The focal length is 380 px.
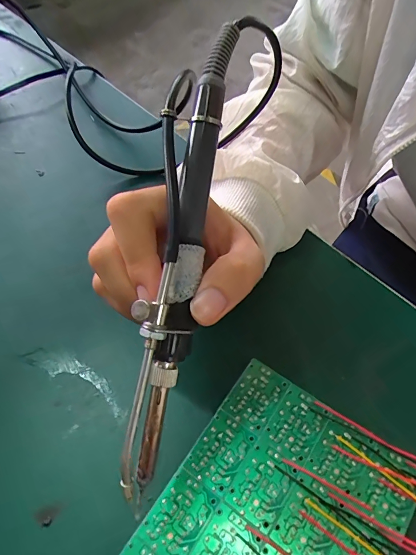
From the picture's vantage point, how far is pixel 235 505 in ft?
0.601

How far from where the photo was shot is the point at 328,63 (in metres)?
0.278

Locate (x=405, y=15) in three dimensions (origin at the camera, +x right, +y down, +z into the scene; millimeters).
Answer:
(120, -159, 229)

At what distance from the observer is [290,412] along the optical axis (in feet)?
0.671

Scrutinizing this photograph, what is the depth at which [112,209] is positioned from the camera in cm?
14.8

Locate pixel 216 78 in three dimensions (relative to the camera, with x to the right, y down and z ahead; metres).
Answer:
(0.003, -0.083, 0.158)

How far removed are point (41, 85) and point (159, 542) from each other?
15.33 inches

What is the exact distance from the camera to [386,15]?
0.239 meters

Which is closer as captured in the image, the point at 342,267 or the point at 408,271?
the point at 342,267

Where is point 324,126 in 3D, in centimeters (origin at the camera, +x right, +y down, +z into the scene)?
(9.4, -12.2, 30.3)

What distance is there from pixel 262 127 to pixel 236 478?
0.743ft

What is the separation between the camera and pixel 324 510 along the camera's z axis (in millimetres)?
181

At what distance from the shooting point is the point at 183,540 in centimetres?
17.6

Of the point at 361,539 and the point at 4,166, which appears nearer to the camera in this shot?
the point at 361,539

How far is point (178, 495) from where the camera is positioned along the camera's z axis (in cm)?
18.5

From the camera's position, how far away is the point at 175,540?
17.6cm

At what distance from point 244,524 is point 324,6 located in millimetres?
331

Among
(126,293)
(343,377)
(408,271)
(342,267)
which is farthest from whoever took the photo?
(408,271)

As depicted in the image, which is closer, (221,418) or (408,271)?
(221,418)

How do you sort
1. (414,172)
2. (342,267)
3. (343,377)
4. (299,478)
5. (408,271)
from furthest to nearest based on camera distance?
1. (408,271)
2. (414,172)
3. (342,267)
4. (343,377)
5. (299,478)

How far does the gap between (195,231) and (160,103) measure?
5.638ft

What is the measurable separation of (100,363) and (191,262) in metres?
0.119

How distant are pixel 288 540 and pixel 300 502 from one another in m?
0.017
